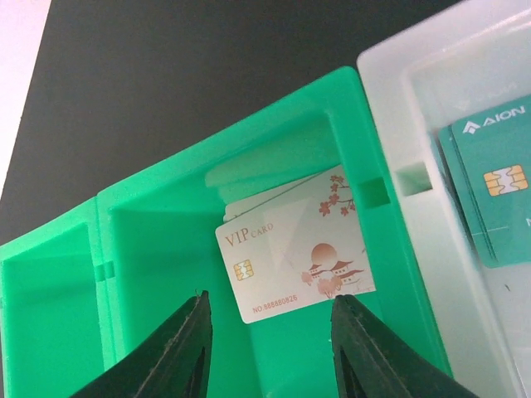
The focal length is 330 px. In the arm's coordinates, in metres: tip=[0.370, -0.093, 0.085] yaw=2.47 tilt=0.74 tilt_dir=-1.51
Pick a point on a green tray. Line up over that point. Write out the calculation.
Green tray: at (128, 269)
Where the gripper would land: (340, 282)
Error right in the image ≈ -0.070 m
Error up in the image ≈ 0.008 m
Image right, in the arm's axes = (cos(yaw), sin(yaw)) = (cos(2.47), sin(2.47)) = (-0.783, 0.622)
Image up, in the arm's axes = (-sin(yaw), cos(yaw)) = (-0.622, -0.783)
Move = error right × image right + error up × image up = -0.070 × (-0.783, 0.622) + 0.008 × (-0.622, -0.783) = (0.050, -0.050) m
New position = tip + move = (0.370, -0.093) + (0.050, -0.050) = (0.420, -0.143) m
Distance to move = √(0.050² + (-0.050)²) = 0.071 m
Lined up to begin with (within 0.02 m)? 0.071 ≥ 0.02, so no
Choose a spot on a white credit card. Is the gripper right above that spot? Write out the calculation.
White credit card: at (294, 253)
Where the gripper would land: (340, 282)
Error right in the image ≈ -0.023 m
Error up in the image ≈ 0.013 m
Image right, in the arm's axes = (cos(yaw), sin(yaw)) = (cos(2.47), sin(2.47)) = (-0.783, 0.622)
Image up, in the arm's axes = (-sin(yaw), cos(yaw)) = (-0.622, -0.783)
Move = error right × image right + error up × image up = -0.023 × (-0.783, 0.622) + 0.013 × (-0.622, -0.783) = (0.010, -0.024) m
New position = tip + move = (0.370, -0.093) + (0.010, -0.024) = (0.380, -0.117) m
Distance to move = √(0.010² + (-0.024)²) = 0.026 m
Lined up (within 0.02 m)? 0.026 ≥ 0.02, so no
